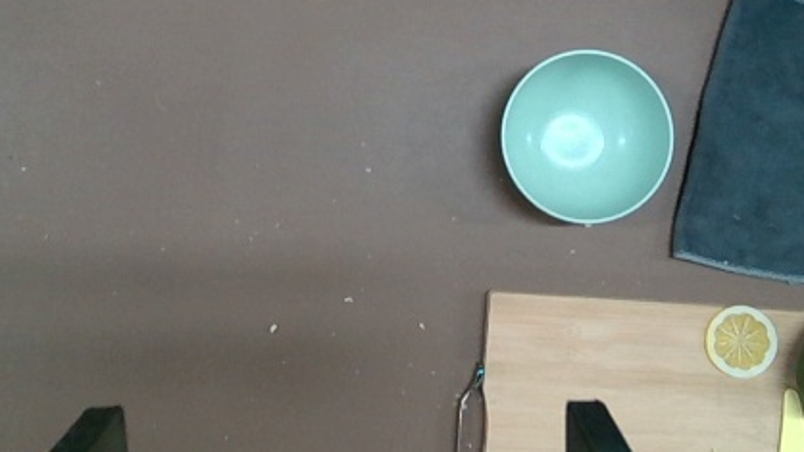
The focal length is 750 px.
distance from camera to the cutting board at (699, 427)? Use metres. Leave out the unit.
0.602
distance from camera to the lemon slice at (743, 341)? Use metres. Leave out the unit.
0.604
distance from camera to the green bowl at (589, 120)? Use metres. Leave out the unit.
0.608
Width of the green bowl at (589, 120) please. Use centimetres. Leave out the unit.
13.3
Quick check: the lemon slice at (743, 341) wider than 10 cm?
no
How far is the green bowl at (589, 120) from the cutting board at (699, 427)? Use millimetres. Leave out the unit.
266
